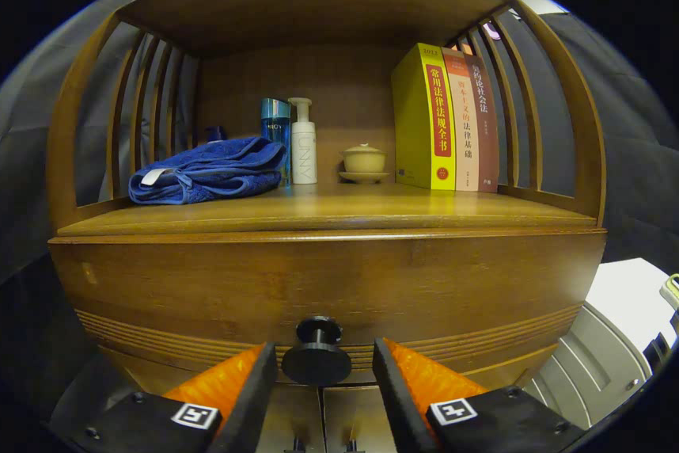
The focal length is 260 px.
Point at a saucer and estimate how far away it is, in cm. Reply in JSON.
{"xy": [362, 177], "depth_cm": 39.9}
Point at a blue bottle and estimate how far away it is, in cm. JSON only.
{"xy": [274, 108], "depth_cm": 36.8}
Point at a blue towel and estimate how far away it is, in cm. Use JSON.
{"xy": [228, 169], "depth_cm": 22.8}
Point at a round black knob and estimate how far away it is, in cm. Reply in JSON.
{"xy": [312, 353], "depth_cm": 12.4}
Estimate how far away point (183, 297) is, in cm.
15.1
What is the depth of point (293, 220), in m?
0.15
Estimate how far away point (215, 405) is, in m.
0.07
